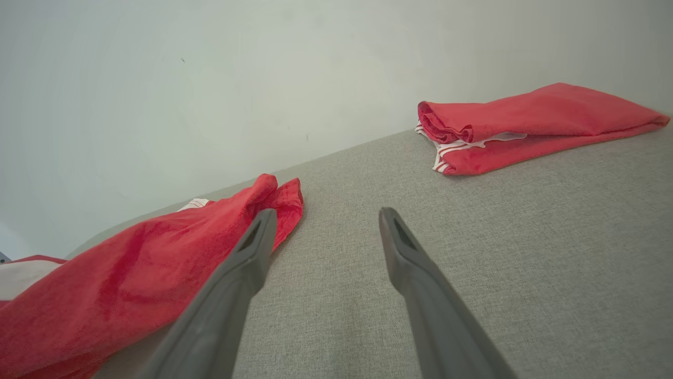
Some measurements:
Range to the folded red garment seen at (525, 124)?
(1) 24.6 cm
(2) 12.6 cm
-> (1) 24.6 cm
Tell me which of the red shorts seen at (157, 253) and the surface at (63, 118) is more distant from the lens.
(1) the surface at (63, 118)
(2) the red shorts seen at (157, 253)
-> (1) the surface at (63, 118)
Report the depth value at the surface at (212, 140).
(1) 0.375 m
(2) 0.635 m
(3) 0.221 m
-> (2) 0.635 m
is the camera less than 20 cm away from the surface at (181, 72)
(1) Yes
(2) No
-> (2) No
